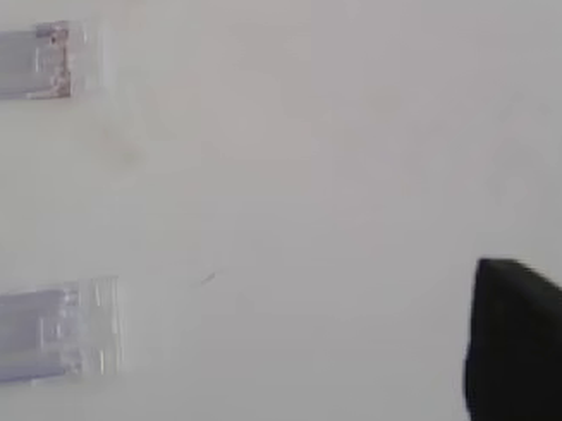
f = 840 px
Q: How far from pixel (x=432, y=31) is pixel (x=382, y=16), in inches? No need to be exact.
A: 1 in or so.
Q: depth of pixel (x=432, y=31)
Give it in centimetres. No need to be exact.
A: I'd estimate 40 cm.
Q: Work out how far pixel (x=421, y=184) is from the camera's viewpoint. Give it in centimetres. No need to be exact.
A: The depth is 38 cm.
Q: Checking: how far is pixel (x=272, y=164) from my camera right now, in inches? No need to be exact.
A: Maybe 15 in.
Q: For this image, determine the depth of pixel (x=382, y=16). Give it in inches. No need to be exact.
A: 16 in, roughly.
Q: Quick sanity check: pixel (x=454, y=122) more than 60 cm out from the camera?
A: no
